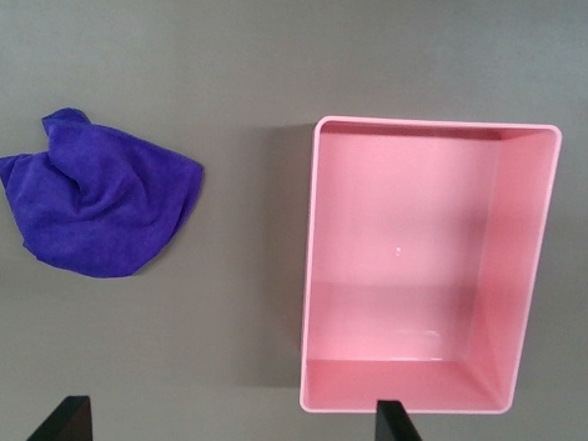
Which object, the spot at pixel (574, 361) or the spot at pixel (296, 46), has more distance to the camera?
the spot at pixel (574, 361)
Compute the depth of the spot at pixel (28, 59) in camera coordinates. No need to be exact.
52 cm
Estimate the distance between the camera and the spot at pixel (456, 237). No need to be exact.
60 cm
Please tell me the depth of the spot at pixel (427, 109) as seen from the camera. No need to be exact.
56 cm
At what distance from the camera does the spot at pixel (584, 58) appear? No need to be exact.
56 cm
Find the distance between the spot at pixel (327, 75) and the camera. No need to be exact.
55 cm
